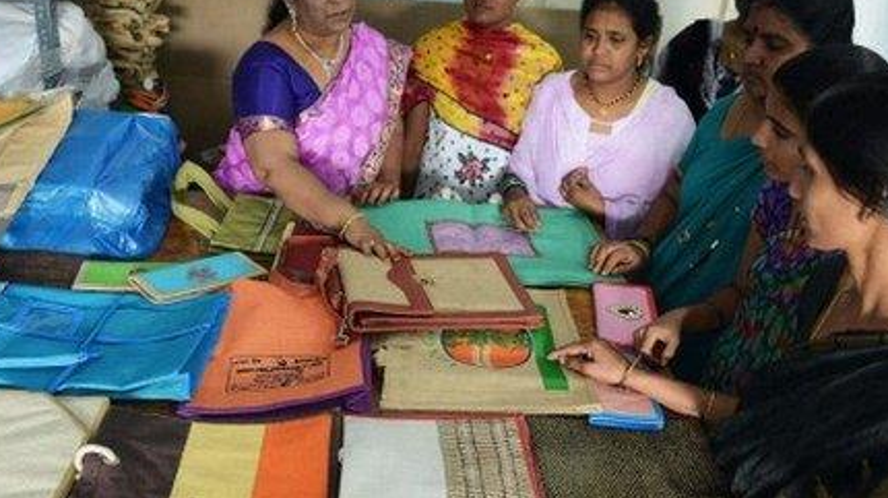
How far is the turquoise bag at pixel (494, 236) from me, looking through this camera in metres?

1.98

depth from camera for the plastic sack at pixel (11, 48)
Measure in metres.

2.34

In terms of distance from the camera, does the blue bag with handle at pixel (102, 189) exceed the cloth bag at pixel (85, 344)?

yes

Depth estimate for the handbag at pixel (424, 292), please. Measure in metres.

1.65

